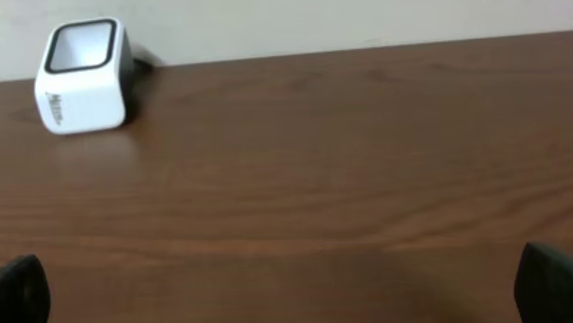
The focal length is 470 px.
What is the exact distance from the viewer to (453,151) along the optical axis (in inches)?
15.45

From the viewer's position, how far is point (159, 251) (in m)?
0.333

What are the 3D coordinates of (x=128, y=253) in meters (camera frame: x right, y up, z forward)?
(-0.113, -0.065, 0.335)

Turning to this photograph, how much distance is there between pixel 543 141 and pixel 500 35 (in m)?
0.237

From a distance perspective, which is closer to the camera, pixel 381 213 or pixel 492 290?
pixel 492 290

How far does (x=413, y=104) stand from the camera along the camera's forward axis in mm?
462

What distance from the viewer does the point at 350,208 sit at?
13.77 inches

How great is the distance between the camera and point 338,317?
27.7 cm

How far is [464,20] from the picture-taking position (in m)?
0.567

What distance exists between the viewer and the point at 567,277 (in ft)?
0.274

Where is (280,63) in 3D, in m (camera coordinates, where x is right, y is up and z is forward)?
(-0.008, 0.121, 0.570)

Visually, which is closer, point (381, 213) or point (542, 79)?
point (381, 213)

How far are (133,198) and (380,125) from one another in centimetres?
22.9

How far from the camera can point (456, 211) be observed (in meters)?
0.336

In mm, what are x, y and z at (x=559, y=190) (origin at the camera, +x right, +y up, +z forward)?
(198, -20, 344)

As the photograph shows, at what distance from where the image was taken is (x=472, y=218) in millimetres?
330

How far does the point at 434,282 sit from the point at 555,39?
16.04 inches

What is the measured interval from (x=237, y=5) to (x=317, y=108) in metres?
0.185

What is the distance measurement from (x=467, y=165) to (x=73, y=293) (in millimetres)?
305

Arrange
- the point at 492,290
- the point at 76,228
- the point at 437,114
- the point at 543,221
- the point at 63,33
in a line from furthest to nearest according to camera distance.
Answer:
the point at 63,33 → the point at 437,114 → the point at 76,228 → the point at 543,221 → the point at 492,290

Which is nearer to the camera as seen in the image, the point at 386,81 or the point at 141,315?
the point at 141,315

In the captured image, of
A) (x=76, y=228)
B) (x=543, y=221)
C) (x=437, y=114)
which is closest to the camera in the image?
(x=543, y=221)

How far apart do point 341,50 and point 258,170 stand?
0.254 m
